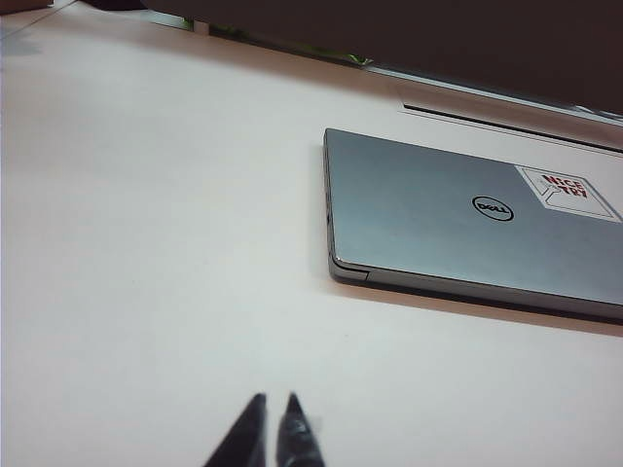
In the pointing direction, the distance still to close between the jaws and the round logo near column 490, row 206 is 33 centimeters.
Compared with the jaws, the laptop near column 426, row 221 is off to the right.
From the viewpoint of this photo, the laptop near column 426, row 221 is 39 centimeters away.
